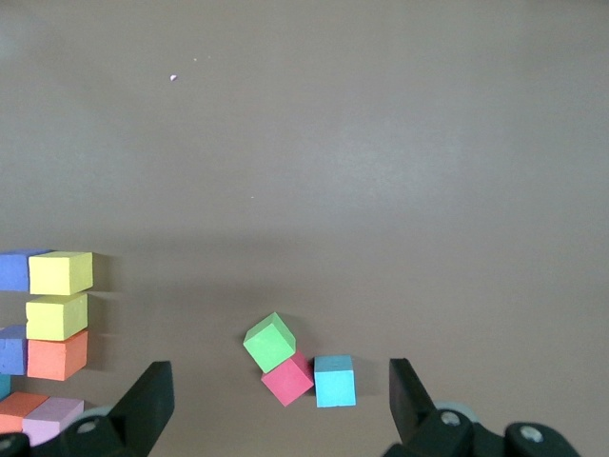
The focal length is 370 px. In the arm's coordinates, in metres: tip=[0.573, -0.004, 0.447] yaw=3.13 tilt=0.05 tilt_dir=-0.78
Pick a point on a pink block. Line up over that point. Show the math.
Pink block: at (288, 381)
Going straight down, the gripper lands at: (308, 244)
Error right in the image ≈ -0.032 m
Error up in the image ≈ -0.210 m
Image right, in the arm's axes = (cos(yaw), sin(yaw)) = (cos(3.13), sin(3.13)) = (-1.000, 0.012)
Image up, in the arm's axes = (-sin(yaw), cos(yaw)) = (-0.012, -1.000)
Move = error right × image right + error up × image up = -0.032 × (-1.000, 0.012) + (-0.210) × (-0.012, -1.000) = (0.035, 0.210) m
New position = tip + move = (0.573, -0.004) + (0.035, 0.210) = (0.608, 0.206) m
Distance to move = √(0.035² + 0.210²) = 0.213 m
Lined up before the move (within 0.02 m)? 0.213 ≥ 0.02, so no
